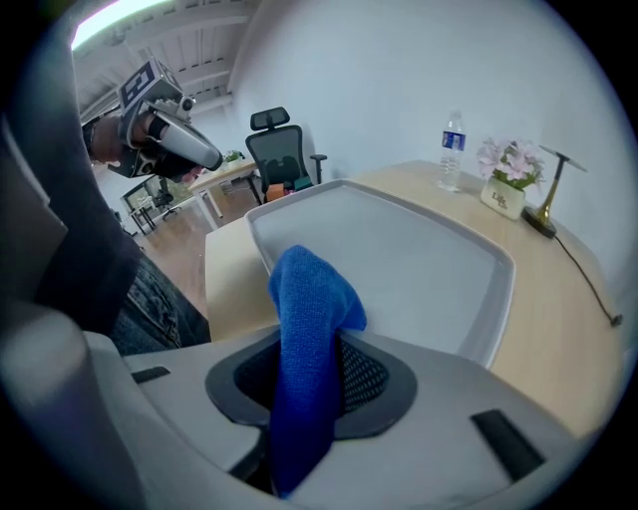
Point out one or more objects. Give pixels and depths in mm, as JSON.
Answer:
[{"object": "tray", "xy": [398, 259], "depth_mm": 170}, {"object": "cloth", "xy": [304, 299], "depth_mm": 94}]

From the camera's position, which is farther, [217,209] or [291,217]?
[217,209]

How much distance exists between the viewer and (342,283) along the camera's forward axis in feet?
0.371

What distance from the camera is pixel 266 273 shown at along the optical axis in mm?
202

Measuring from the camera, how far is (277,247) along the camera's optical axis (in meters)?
0.222

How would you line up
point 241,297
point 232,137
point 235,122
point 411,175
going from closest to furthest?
point 241,297 < point 411,175 < point 235,122 < point 232,137

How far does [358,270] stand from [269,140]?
1.494 meters

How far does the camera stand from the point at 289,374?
0.064 meters

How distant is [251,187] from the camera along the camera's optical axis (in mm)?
1104

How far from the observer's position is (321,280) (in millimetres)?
103

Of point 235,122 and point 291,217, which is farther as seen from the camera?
point 235,122

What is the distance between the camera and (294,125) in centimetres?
113.5

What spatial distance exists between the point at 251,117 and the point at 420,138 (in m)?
1.311

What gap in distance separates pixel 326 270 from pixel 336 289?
0.016 m

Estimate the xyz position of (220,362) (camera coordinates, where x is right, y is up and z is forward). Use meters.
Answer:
(-0.040, -0.047, 0.050)

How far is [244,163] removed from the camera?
1280 mm

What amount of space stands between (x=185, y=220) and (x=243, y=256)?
3529mm

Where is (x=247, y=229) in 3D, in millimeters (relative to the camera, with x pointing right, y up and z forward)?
(-143, 48, 302)
